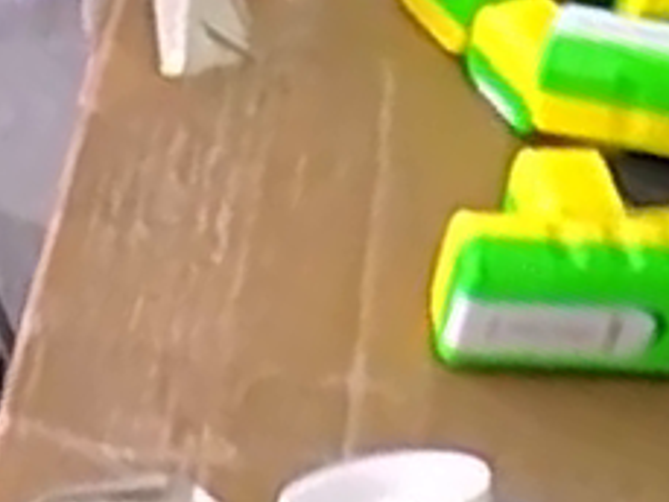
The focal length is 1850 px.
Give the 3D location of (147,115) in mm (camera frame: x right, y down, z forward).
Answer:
(-59, -43, 589)

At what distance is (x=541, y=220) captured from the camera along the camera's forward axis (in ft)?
1.705

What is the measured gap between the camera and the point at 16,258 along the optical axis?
1.251m

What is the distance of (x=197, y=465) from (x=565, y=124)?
161 millimetres

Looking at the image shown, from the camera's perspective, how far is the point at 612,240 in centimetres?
52.1

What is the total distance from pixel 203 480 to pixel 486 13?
0.204m

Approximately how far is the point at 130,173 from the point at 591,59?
14.2 cm

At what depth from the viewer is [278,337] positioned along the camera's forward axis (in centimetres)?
53.2

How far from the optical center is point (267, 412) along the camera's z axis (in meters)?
0.507

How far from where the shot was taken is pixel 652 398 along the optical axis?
0.537m

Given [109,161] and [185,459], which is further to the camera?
[109,161]

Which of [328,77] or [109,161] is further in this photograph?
[328,77]

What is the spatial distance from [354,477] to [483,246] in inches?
3.30

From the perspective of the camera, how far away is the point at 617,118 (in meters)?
0.552

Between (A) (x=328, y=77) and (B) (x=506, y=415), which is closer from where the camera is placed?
(B) (x=506, y=415)

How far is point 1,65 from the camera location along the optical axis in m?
1.479

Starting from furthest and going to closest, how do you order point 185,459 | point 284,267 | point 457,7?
point 457,7 > point 284,267 > point 185,459

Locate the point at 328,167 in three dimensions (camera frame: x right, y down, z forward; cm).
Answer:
(-0.2, -2.6, 59.4)

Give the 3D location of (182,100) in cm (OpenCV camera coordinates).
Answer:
(-4.9, -4.8, 59.5)

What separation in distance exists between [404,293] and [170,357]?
2.99 inches

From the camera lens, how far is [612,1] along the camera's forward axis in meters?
0.590

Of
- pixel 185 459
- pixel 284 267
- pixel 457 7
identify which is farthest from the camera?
pixel 457 7

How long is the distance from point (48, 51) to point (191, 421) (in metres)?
1.018
